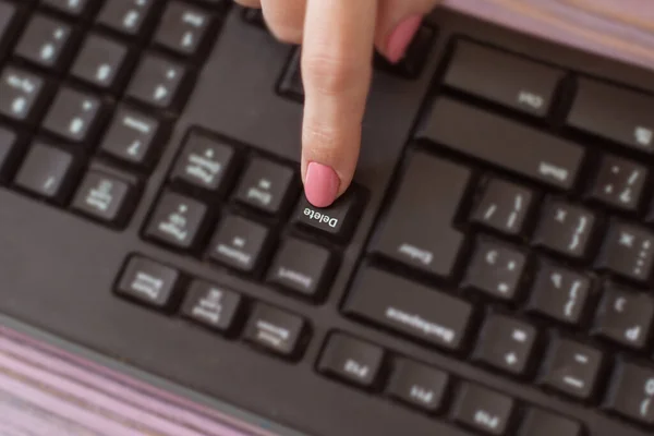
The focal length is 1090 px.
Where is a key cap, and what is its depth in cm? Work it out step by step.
Position in the image: (504, 144)
Edges: (430, 116), (578, 170)
Apparent size = √((578 − 430)² + (170 − 116)²) = 158 px
Real size ≈ 4.1 cm
Depth = focal length × real size / apparent size = 1090 × 4.1 / 158 = 28.3 cm
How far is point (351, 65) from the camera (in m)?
0.266
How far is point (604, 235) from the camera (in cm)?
27.8
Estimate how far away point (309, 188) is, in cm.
27.7
